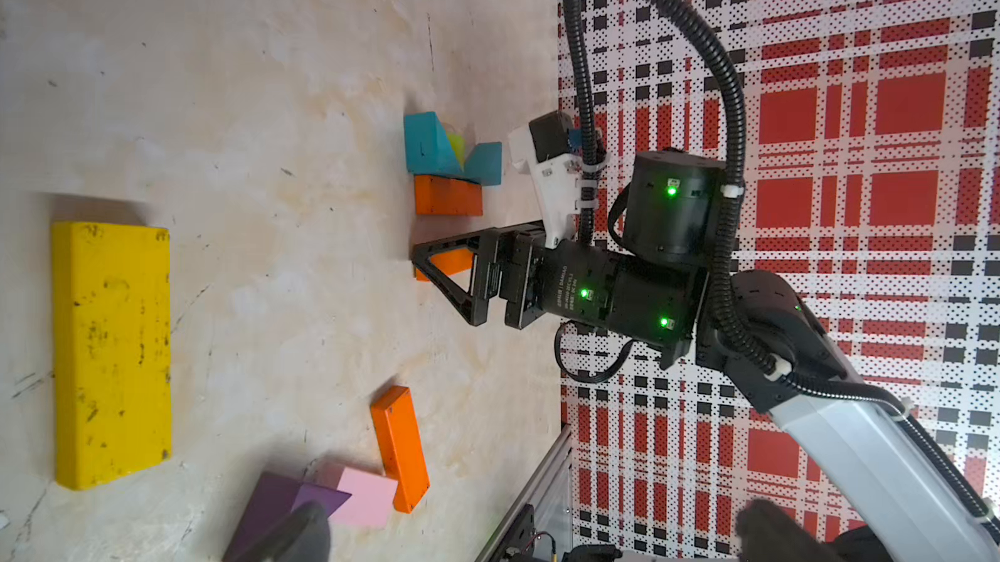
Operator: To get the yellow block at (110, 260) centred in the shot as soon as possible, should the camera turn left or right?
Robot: Left
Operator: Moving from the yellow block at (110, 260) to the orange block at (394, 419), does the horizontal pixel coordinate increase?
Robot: Yes
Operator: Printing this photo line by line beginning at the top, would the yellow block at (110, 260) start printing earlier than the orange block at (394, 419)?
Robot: Yes
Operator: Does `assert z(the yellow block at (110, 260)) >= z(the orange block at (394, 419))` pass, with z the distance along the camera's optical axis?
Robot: No
